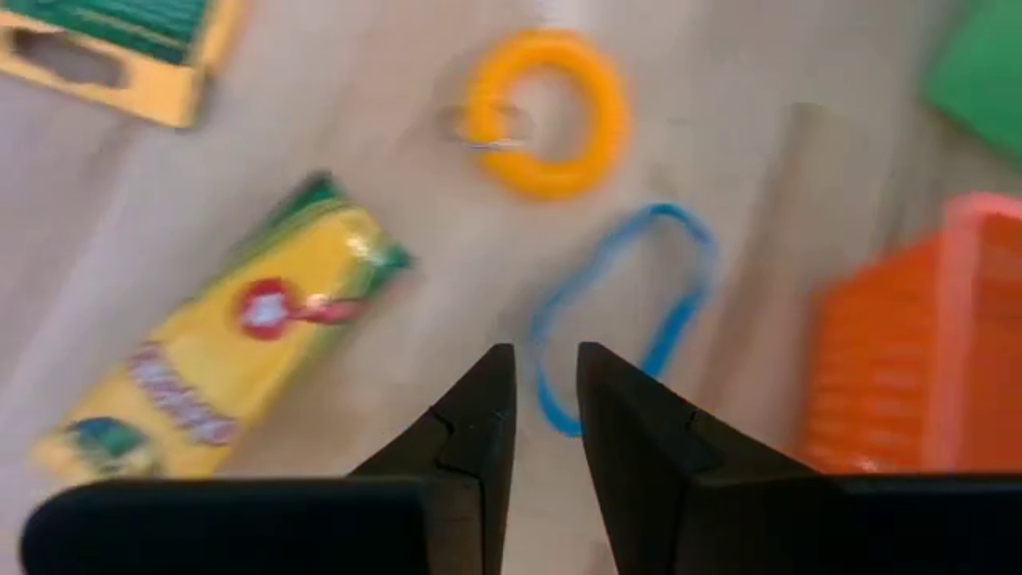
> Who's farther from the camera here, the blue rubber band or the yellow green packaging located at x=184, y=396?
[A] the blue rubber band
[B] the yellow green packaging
[A]
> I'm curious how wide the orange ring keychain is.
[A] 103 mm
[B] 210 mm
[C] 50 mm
[C]
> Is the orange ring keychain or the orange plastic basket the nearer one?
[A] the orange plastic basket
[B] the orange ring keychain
[A]
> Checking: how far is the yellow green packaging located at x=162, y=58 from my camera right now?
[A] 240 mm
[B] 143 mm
[B]
